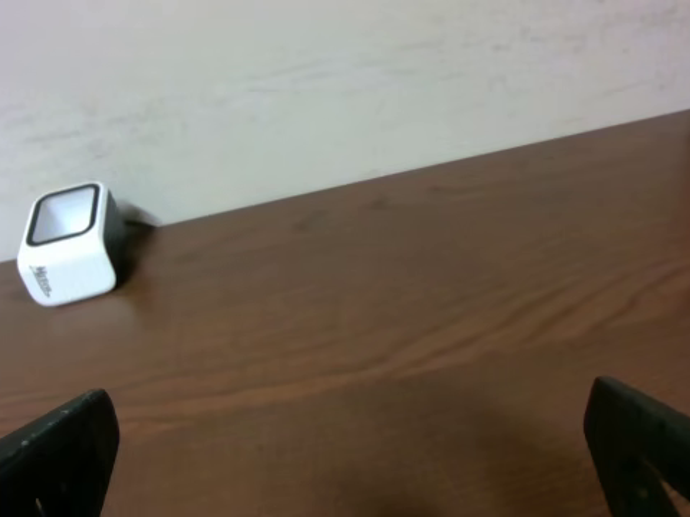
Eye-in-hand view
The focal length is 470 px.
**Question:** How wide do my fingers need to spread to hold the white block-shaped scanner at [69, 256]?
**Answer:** 0.112 m

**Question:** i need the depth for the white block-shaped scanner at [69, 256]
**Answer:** 0.456 m

